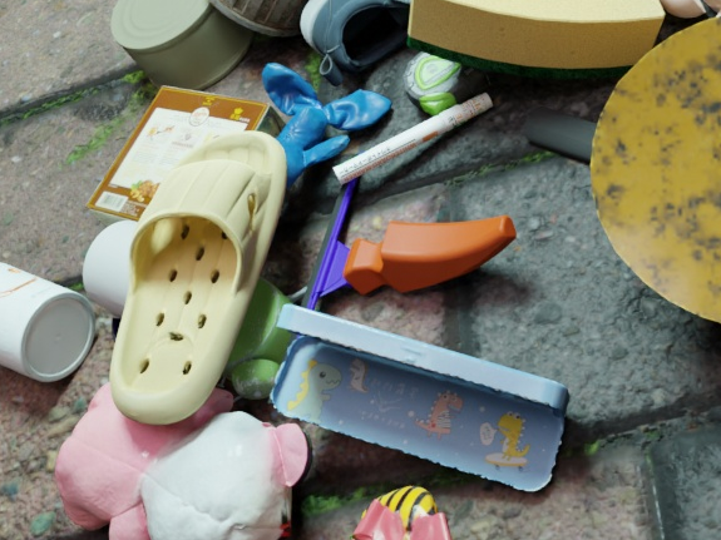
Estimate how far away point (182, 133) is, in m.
1.044
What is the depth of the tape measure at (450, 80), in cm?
100.4
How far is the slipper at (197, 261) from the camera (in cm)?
87.6
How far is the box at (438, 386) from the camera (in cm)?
78.9
